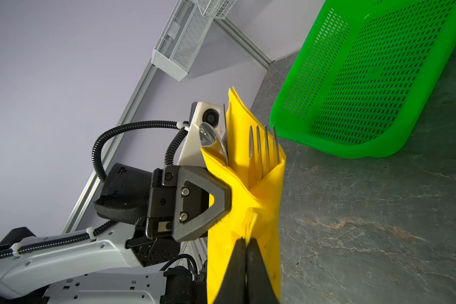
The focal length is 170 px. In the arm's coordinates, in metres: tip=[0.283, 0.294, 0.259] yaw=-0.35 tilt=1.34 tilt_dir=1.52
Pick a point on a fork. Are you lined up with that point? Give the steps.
Fork: at (259, 146)
Where the gripper would land if it went straight down: (403, 283)
Offset right in the picture ≈ 0.022 m (measured parallel to the ground, though from here the point appears left of the landing spot)
Offset up in the picture ≈ 0.053 m
Picture right, in the arm's axes = (cos(yaw), sin(yaw)) = (cos(-0.35), sin(-0.35)) = (0.939, -0.343)
Picture up, in the arm's axes = (-sin(yaw), cos(yaw)) = (0.343, 0.939)
Move = offset right × picture right + offset up × picture up = 0.022 × (0.939, -0.343) + 0.053 × (0.343, 0.939) = (0.039, 0.042) m
Goal = tip + move = (0.283, 0.294) + (0.039, 0.042) = (0.322, 0.336) m
Distance to move = √(0.039² + 0.042²) = 0.057 m
Lined up (within 0.02 m)? 0.057 ≥ 0.02, so no
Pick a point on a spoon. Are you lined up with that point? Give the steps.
Spoon: at (211, 139)
Where the gripper would land if it went straight down: (403, 283)
Offset right in the picture ≈ -0.015 m
Offset up in the picture ≈ 0.077 m
Picture right, in the arm's axes = (cos(yaw), sin(yaw)) = (cos(-0.35), sin(-0.35)) = (0.939, -0.343)
Picture up, in the arm's axes = (-sin(yaw), cos(yaw)) = (0.343, 0.939)
Move = offset right × picture right + offset up × picture up = -0.015 × (0.939, -0.343) + 0.077 × (0.343, 0.939) = (0.012, 0.077) m
Goal = tip + move = (0.283, 0.294) + (0.012, 0.077) = (0.295, 0.371) m
Distance to move = √(0.012² + 0.077²) = 0.078 m
Lined up (within 0.02 m)? 0.078 ≥ 0.02, so no
